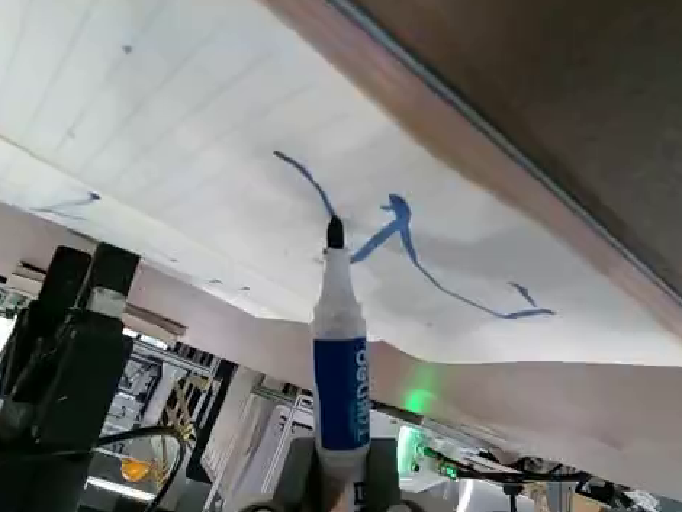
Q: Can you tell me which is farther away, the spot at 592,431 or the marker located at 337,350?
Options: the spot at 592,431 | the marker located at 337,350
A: the spot at 592,431
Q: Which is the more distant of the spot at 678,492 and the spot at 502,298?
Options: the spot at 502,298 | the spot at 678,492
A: the spot at 678,492
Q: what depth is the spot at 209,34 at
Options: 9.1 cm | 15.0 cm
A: 9.1 cm
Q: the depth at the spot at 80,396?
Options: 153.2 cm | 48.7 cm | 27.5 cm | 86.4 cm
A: 27.5 cm
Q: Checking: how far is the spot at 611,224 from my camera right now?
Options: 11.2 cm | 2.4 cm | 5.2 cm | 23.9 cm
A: 11.2 cm
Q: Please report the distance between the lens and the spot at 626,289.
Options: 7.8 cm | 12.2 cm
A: 12.2 cm
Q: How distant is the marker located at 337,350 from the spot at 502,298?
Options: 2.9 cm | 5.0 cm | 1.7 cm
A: 5.0 cm
